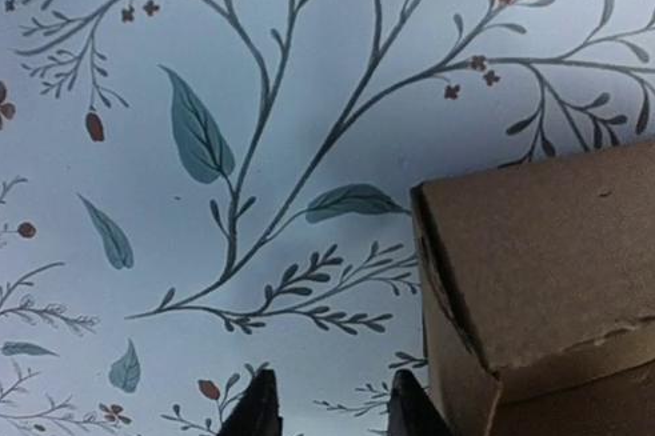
- What is the box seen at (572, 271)'s position relative to the fingertips, in the tool frame in mm?
- Right: 43 mm, up: 37 mm, back: 4 mm.
